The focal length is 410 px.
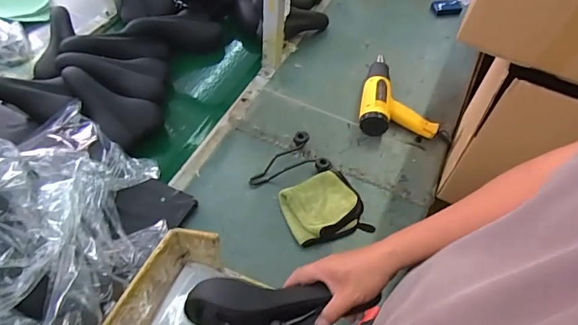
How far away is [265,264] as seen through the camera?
81.6 cm

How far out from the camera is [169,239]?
1.942 ft

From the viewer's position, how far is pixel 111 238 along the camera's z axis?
70.7 cm

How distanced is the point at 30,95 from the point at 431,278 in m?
0.972

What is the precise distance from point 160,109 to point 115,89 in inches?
5.15

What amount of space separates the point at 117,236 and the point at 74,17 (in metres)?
0.898

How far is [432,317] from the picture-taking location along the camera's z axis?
30.9 centimetres

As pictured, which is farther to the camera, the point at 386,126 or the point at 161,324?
the point at 386,126

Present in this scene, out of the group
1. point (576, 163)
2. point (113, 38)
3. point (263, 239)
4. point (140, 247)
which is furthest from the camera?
point (113, 38)

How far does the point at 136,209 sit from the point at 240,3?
0.702m

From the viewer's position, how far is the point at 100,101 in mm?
954

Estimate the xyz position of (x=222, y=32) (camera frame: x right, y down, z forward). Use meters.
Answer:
(-0.199, -0.392, 1.241)

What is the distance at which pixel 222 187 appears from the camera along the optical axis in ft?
3.006

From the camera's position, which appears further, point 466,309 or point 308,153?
point 308,153

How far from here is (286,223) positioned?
2.848 feet

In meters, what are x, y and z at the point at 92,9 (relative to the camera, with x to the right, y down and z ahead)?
(-0.648, -0.504, 1.358)

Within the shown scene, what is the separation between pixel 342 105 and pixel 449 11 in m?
0.573

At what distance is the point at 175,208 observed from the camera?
86.3 cm

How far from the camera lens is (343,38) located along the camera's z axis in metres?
1.258

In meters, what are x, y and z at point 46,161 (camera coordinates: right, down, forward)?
(-0.432, -0.002, 0.734)

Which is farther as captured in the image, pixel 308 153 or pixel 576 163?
pixel 308 153

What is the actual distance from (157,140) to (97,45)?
306mm

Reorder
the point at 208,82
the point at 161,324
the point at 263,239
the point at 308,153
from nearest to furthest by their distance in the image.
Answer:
the point at 161,324 → the point at 263,239 → the point at 308,153 → the point at 208,82
